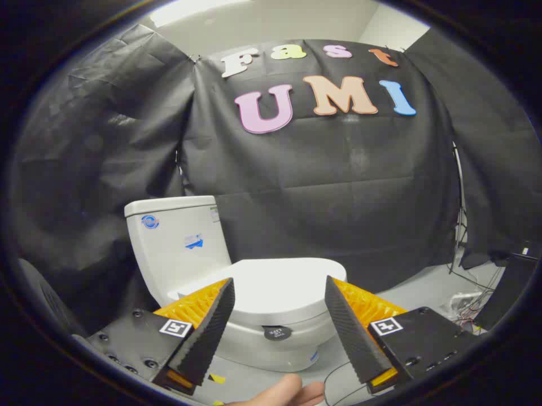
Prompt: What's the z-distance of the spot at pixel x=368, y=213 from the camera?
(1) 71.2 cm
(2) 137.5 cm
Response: 1

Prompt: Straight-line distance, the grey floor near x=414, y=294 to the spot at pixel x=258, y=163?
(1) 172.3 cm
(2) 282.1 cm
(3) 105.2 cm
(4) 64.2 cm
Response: 3

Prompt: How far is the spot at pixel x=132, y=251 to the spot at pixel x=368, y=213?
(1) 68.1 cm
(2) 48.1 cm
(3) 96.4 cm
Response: 3

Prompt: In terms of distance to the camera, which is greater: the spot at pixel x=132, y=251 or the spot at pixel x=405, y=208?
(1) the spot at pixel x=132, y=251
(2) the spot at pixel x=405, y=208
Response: 2

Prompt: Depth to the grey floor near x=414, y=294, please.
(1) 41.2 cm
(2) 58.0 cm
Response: 2

